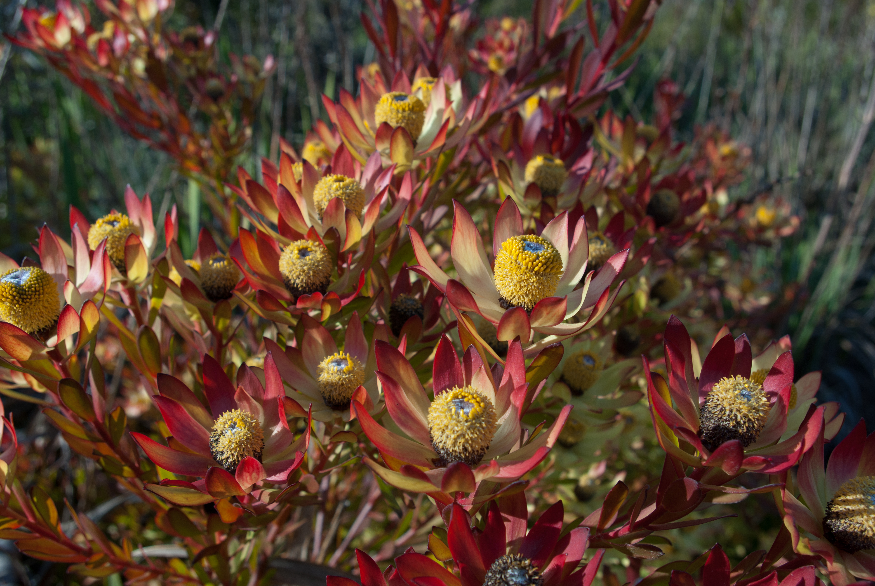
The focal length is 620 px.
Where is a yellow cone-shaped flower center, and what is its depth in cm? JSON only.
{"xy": [461, 426], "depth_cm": 21.7}
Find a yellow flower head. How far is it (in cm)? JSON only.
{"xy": [527, 271], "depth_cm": 25.3}
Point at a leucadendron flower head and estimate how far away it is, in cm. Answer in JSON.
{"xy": [523, 277], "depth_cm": 25.3}
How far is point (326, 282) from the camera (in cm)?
27.9
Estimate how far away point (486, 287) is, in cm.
27.3
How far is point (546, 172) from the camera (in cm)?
34.6
